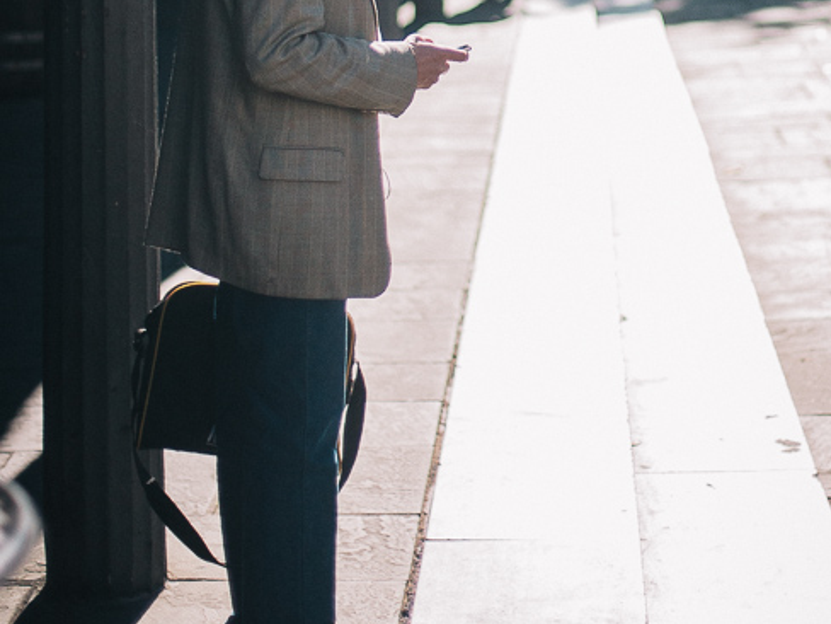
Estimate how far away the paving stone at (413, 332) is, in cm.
568.8
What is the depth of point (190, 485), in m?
4.60
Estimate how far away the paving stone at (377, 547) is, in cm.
409.0
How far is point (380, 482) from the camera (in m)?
4.49
